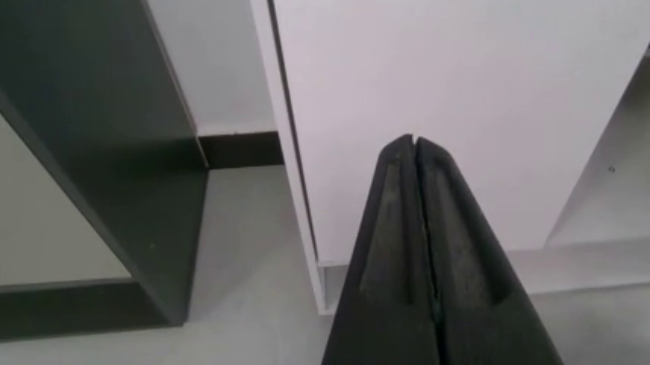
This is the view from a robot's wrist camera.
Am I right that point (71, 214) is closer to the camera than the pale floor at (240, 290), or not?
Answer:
yes
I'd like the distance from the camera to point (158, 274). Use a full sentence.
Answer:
In camera coordinates, point (158, 274) has a depth of 54.0 centimeters.
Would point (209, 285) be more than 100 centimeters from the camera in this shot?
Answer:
no
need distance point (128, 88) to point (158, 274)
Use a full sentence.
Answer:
Point (158, 274) lies at a distance from point (128, 88) of about 19.4 centimeters.
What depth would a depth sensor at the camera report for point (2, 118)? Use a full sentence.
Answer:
The distance from the camera to point (2, 118) is 34.1 centimeters.
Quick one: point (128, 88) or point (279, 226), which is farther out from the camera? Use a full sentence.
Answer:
In terms of distance to the camera, between point (279, 226) and point (128, 88) the larger belongs to point (279, 226).
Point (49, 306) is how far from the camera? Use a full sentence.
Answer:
From the viewpoint of this photo, point (49, 306) is 57.3 centimeters away.
